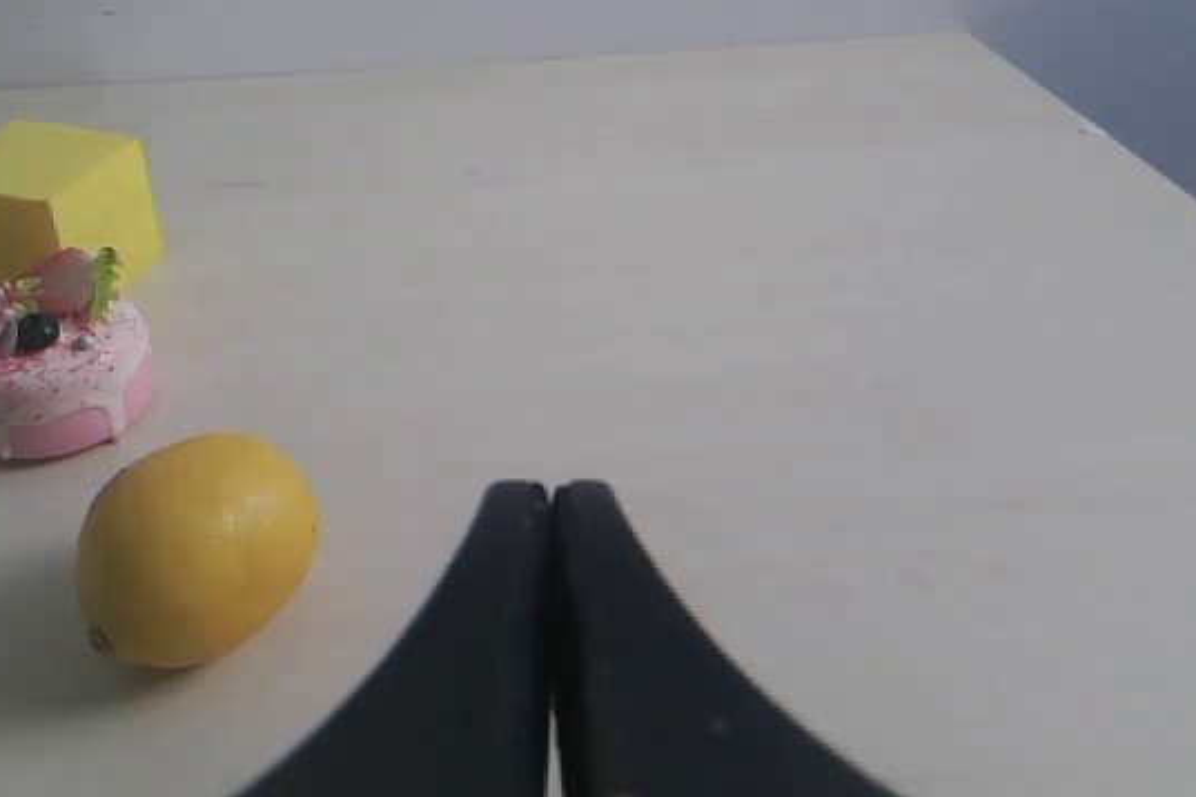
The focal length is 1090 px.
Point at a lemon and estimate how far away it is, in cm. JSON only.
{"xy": [199, 546], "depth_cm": 28.4}
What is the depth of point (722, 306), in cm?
45.8
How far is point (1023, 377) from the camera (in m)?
0.42
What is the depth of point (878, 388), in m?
0.41
